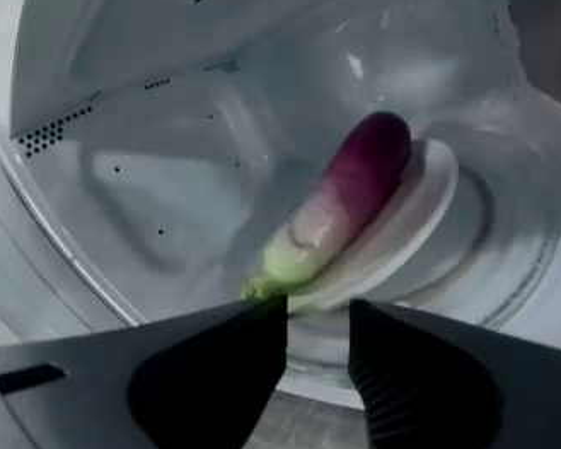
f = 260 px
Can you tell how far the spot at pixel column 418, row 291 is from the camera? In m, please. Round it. Depth: 0.12 m.
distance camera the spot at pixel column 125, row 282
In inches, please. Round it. Looks like 7 in.
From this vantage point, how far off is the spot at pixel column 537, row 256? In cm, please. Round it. Looks like 9 cm.
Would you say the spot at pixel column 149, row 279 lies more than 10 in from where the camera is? no
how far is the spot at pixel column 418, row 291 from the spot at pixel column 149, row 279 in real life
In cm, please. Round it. 18 cm or so.
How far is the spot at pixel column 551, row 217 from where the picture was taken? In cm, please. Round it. It's roughly 9 cm from the lens.
